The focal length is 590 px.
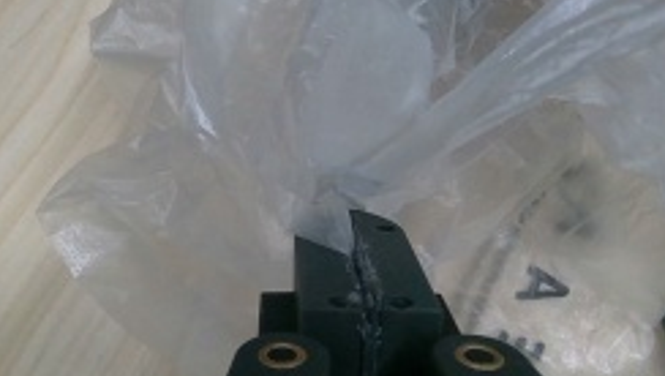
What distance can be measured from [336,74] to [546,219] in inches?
3.97

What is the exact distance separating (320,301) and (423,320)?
15 millimetres

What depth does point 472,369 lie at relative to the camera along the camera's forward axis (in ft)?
0.23

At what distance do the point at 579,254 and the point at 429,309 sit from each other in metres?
0.13

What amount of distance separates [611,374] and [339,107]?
0.12 metres

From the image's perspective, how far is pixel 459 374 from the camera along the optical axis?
0.231 ft

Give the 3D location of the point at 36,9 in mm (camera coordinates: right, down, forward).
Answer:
(-120, -72, 236)

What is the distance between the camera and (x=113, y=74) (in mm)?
222

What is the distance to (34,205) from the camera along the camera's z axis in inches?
7.82

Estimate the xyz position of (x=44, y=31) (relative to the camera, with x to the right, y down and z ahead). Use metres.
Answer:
(-0.115, -0.062, 0.231)

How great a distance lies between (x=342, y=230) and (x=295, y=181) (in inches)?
0.67

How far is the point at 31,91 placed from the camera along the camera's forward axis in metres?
0.22

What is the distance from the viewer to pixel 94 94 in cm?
21.9

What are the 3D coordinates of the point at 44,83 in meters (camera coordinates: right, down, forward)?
(-0.110, -0.040, 0.221)

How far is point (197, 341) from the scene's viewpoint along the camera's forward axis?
17.2cm

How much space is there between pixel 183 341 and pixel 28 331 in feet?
0.17

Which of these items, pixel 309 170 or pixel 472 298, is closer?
pixel 309 170

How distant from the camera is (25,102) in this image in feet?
0.71

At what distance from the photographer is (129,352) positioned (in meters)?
0.18
